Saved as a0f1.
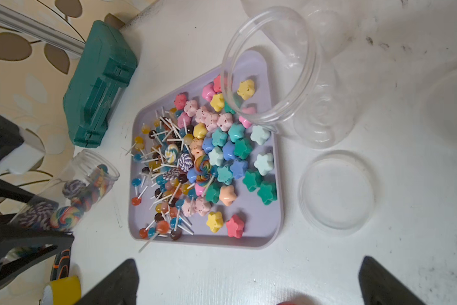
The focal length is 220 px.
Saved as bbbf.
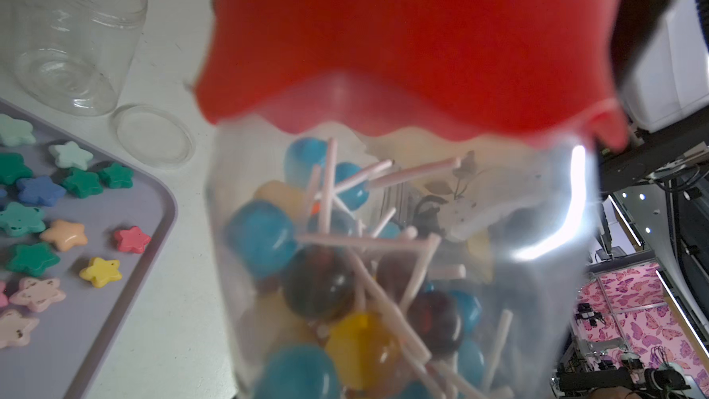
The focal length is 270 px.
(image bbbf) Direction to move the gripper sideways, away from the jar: right.
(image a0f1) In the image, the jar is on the right.
